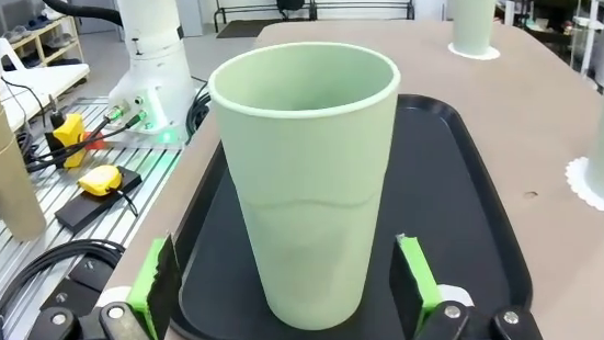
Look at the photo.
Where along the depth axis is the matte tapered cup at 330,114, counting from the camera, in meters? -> Roughly 0.143 meters
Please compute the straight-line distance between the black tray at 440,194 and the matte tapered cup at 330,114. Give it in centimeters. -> Roughly 23.6 centimeters
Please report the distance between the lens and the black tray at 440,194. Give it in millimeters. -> Roughly 332 millimeters
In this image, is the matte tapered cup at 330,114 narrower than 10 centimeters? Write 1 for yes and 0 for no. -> 1
